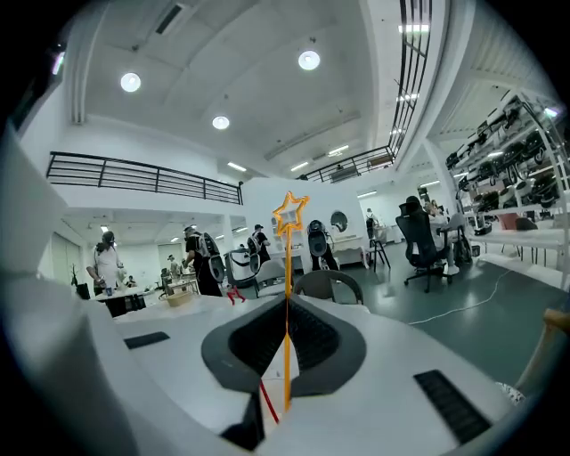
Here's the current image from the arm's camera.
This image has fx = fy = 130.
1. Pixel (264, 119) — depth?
~459.2 centimeters
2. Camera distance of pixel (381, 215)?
~483.8 centimeters
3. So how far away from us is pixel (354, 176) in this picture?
~477.6 centimeters
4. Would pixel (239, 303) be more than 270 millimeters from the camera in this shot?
yes
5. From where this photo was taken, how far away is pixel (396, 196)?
~451.5 centimeters
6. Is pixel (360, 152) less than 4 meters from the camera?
no
